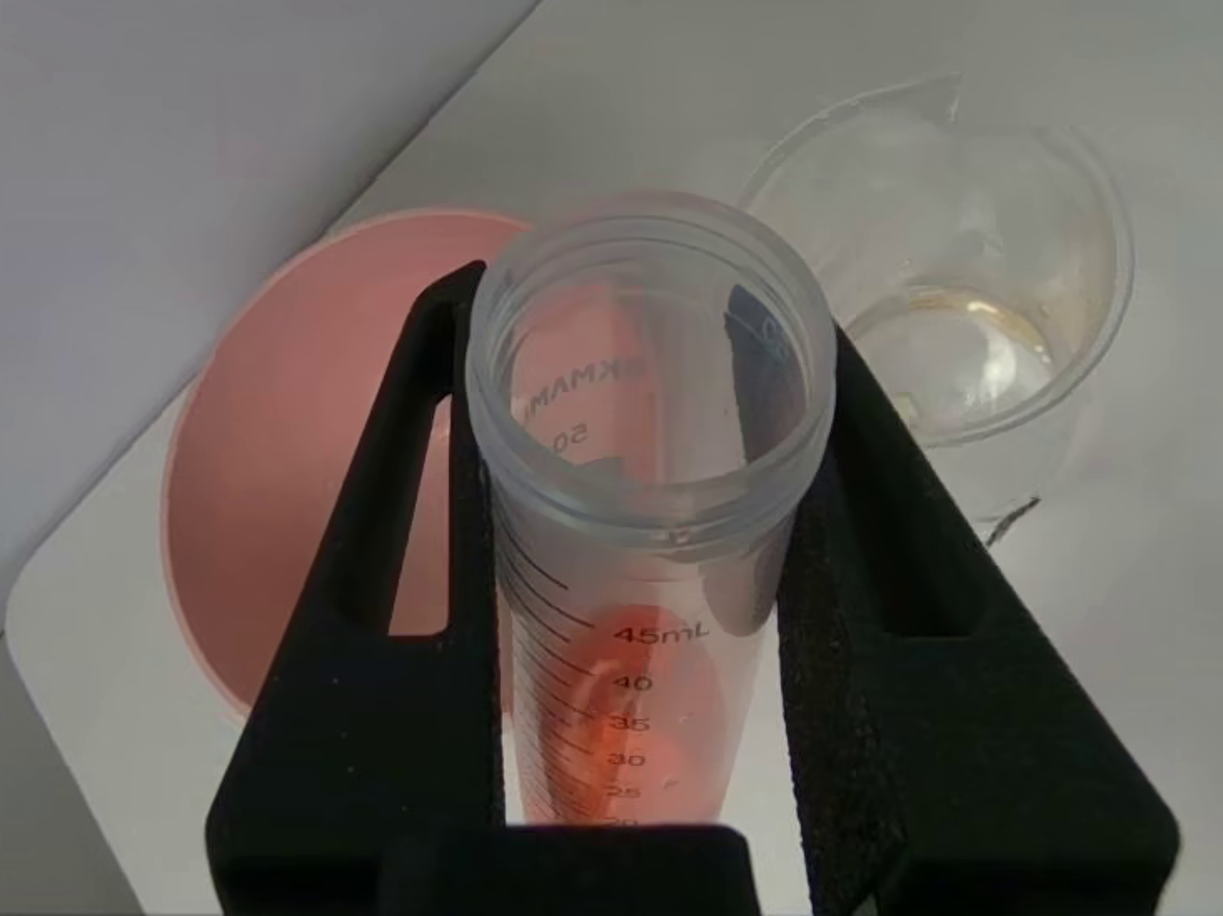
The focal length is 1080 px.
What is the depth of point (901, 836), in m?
0.064
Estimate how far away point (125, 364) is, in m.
0.394
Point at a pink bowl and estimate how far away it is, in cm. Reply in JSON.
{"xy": [272, 421], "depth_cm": 33.9}
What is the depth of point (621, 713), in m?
0.112
